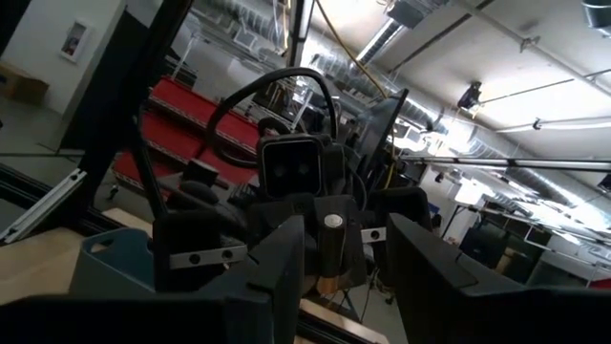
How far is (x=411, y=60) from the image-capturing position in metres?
4.06

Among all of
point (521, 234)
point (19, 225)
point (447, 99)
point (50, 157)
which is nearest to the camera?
point (19, 225)

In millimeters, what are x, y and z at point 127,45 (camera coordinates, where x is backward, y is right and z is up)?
(-3373, -1978, 1397)

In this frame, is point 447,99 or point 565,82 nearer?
point 565,82

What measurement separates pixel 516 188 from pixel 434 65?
2603 millimetres

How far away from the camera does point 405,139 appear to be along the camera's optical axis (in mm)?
5142

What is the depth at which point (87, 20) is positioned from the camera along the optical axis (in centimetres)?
402.8

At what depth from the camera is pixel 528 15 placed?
2.62m

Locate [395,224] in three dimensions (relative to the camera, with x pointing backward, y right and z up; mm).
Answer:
(-94, 26, -15)

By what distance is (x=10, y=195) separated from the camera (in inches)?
21.60

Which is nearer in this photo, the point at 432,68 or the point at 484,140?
the point at 432,68

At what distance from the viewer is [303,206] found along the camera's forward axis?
0.677ft

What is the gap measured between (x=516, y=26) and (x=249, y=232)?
3485 mm

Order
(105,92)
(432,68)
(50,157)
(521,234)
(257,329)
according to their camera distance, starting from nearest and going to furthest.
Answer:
(257,329)
(50,157)
(105,92)
(432,68)
(521,234)

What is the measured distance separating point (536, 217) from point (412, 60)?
10.893ft

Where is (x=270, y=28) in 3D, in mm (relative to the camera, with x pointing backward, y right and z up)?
(-4167, -503, 1948)

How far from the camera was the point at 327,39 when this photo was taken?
404.5 centimetres

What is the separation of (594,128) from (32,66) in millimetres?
6852

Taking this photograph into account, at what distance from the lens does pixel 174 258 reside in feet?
0.63

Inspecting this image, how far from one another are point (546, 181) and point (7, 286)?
18.878ft

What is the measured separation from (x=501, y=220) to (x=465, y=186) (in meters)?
0.74

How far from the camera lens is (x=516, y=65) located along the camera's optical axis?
3198 millimetres
